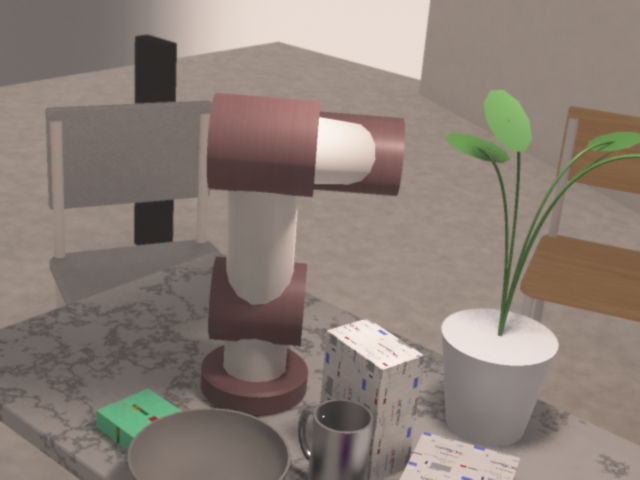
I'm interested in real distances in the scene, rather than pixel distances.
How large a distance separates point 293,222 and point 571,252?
180.8 cm

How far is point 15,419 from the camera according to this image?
1.247 m

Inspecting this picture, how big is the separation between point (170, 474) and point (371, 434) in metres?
0.242

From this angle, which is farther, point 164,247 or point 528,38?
point 528,38

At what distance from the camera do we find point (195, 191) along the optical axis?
2627 mm

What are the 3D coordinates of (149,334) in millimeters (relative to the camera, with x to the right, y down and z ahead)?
(-251, 139, 1456)

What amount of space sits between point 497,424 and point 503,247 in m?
2.817

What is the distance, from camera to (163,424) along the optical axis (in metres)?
1.174

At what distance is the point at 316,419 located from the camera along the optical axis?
1.091 m

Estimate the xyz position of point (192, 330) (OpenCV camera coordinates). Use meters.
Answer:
(-0.190, 0.135, 1.477)

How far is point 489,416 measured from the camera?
48.57 inches

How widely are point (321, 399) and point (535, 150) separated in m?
4.122

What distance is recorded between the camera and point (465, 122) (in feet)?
18.496

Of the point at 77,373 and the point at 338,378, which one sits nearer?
the point at 338,378

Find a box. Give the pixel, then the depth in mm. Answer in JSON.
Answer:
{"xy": [376, 386], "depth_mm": 1119}

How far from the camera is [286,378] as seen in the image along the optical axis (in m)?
1.306

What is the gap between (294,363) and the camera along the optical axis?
134.3cm

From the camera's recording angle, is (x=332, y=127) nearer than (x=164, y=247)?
Yes
